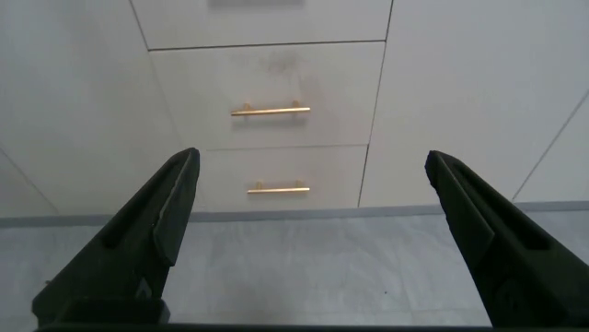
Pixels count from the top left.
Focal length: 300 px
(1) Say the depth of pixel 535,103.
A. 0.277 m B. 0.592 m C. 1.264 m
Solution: B
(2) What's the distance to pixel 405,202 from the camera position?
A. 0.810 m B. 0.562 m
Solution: A
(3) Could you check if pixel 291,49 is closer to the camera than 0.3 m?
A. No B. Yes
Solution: A
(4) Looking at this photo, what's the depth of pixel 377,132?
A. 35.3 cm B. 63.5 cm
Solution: B
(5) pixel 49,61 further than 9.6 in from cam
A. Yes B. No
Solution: A
